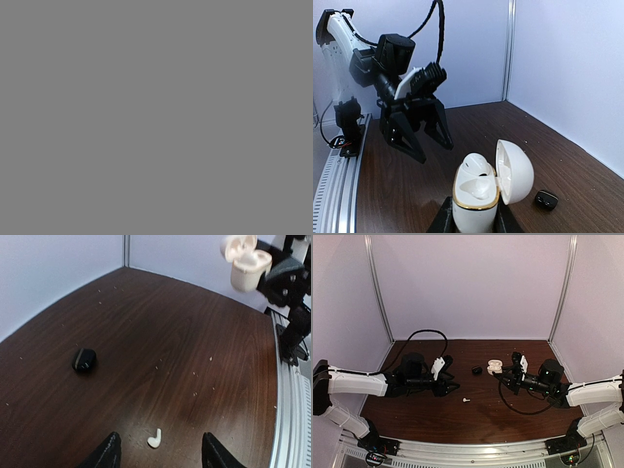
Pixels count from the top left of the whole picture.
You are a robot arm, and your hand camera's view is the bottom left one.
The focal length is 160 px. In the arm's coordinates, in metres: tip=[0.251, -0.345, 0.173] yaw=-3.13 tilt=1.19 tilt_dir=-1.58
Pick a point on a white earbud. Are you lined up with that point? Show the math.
White earbud: pixel (154, 439)
Where the gripper would land if lowered straight down: (153, 464)
Error right in the image ≈ 0.001 m
Error up in the image ≈ 0.039 m
Image right, in the arm's axes = (cos(yaw), sin(yaw)) = (cos(-3.13), sin(-3.13)) = (-1.000, -0.012)
Image up, in the arm's axes = (-sin(yaw), cos(yaw)) = (0.012, -1.000)
Move = error right × image right + error up × image up = 0.001 × (-1.000, -0.012) + 0.039 × (0.012, -1.000) = (-0.001, -0.039) m
Target = tip + move = (0.251, -0.345) + (-0.001, -0.039) = (0.250, -0.384) m
Distance to move = √((-0.001)² + (-0.039)²) = 0.039 m
Lined up (within 0.02 m)? 0.039 ≥ 0.02, so no
